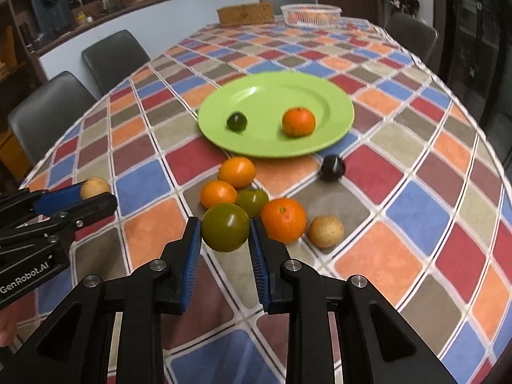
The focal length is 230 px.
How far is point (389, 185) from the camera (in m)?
0.190
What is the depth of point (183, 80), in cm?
48.4
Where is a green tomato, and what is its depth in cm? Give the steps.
Pixel: (226, 222)
Endpoints: (225, 203), (225, 252)
Apparent size = 252 - 203 = 49 px
True size ≈ 2.6 cm
Distance from the camera = focal length * true size / apparent size = 230 * 2.6 / 49 = 12.2 cm
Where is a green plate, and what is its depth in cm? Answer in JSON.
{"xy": [262, 96], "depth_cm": 34.7}
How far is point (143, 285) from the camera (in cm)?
6.5
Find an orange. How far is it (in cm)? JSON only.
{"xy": [282, 216], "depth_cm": 16.2}
